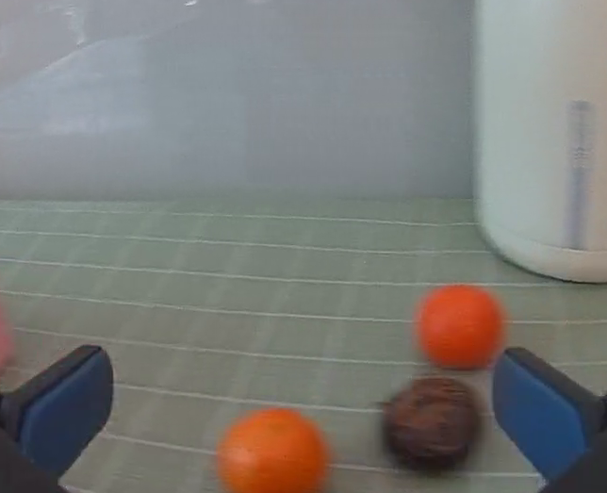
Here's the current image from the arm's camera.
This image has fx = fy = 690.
Check which of the surface at (466, 81) and the dark walnut-like fruit seen at (433, 423) is farther from the camera.
1: the dark walnut-like fruit seen at (433, 423) 2: the surface at (466, 81)
=> 2: the surface at (466, 81)
If I'm looking through this camera, how far away is the mandarin seen at (272, 458)?
1: 413 millimeters 2: 74 millimeters 3: 232 millimeters 4: 131 millimeters
=> 3: 232 millimeters
Of the surface at (310, 178) and the surface at (336, 270), which has the smaller depth?
1: the surface at (310, 178) 2: the surface at (336, 270)
=> 2: the surface at (336, 270)
Estimate how far from the lens the surface at (568, 135) is.
1: 499 millimeters 2: 192 millimeters 3: 309 millimeters 4: 119 millimeters
=> 3: 309 millimeters
Depth estimate for the surface at (524, 262), please.
1: 2799 millimeters 2: 359 millimeters 3: 1412 millimeters 4: 712 millimeters
=> 2: 359 millimeters
Which object, the surface at (143, 96) or the surface at (437, 250), has more distance to the camera?
1: the surface at (437, 250) 2: the surface at (143, 96)
=> 2: the surface at (143, 96)
Please determine how far apart the surface at (524, 262) and the mandarin seen at (272, 458) are.
1: 191 millimeters 2: 129 millimeters
=> 1: 191 millimeters
In three-dimensional space, how far apart are the surface at (437, 250) and the dark walnut-like fruit seen at (433, 423)?
1: 167 millimeters 2: 105 millimeters
=> 1: 167 millimeters
